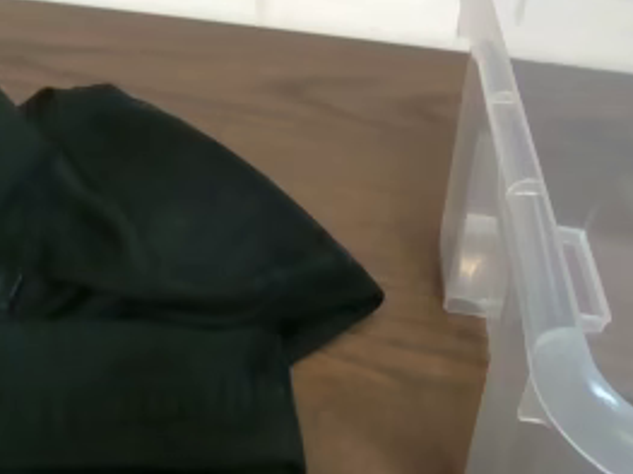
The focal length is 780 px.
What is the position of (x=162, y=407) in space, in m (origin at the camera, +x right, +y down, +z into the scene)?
(-0.049, 0.054, 0.246)

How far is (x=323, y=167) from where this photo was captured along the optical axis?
0.457 meters

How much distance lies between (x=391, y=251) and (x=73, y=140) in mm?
165

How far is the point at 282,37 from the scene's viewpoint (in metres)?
0.597

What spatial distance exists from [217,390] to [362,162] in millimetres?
239

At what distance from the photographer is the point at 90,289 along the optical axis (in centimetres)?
27.0

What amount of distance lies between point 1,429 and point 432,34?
46.8 cm

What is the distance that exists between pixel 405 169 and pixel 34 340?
27.0cm

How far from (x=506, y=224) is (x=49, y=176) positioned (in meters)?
0.187

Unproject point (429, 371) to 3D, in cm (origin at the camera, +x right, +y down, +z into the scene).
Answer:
(4.7, 5.8, 33.9)

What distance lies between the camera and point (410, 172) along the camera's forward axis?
46.5 cm

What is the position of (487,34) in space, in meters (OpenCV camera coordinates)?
(0.061, -0.073, 0.288)

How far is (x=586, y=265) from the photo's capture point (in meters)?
0.406

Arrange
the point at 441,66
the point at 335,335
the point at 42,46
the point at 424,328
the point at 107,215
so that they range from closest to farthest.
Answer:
the point at 107,215 < the point at 335,335 < the point at 424,328 < the point at 42,46 < the point at 441,66

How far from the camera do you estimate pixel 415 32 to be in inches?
23.82

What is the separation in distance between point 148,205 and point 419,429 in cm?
14.0

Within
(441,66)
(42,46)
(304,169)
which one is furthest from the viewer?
(441,66)

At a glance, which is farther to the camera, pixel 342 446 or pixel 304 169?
pixel 304 169

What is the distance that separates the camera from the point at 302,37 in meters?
0.600

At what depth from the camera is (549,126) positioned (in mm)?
391

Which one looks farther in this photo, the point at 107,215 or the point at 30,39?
the point at 30,39

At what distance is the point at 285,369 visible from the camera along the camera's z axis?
283 millimetres

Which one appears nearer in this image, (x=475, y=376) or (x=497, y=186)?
(x=497, y=186)
